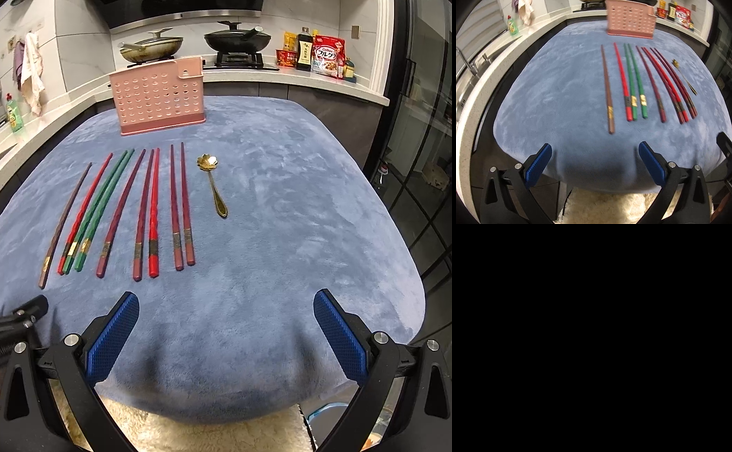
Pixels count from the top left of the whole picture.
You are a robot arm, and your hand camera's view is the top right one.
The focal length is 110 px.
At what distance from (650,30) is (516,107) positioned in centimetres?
47.7

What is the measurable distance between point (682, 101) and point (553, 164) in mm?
245

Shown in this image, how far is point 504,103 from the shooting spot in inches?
7.25

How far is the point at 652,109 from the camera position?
150 mm

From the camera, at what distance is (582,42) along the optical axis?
27.5cm

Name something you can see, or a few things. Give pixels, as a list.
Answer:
- tap (468, 65)
- pink perforated utensil holder (630, 19)
- gold spoon (684, 77)

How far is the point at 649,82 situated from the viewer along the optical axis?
17.8 centimetres

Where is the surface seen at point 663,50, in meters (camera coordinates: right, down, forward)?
(0.223, -0.200, 0.249)

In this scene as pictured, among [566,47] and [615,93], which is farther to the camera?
[566,47]

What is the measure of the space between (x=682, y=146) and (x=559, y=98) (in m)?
0.21

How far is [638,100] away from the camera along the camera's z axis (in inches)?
6.28

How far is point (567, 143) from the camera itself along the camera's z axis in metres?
0.13

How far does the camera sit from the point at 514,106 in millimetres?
174

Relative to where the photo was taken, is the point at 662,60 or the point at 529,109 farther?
the point at 662,60

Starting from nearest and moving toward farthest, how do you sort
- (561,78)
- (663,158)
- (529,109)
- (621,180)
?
(663,158)
(621,180)
(529,109)
(561,78)

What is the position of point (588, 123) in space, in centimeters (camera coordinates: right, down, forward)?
(-0.8, 1.7, 14.6)

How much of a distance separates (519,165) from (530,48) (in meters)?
0.44

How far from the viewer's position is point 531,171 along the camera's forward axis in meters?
0.06
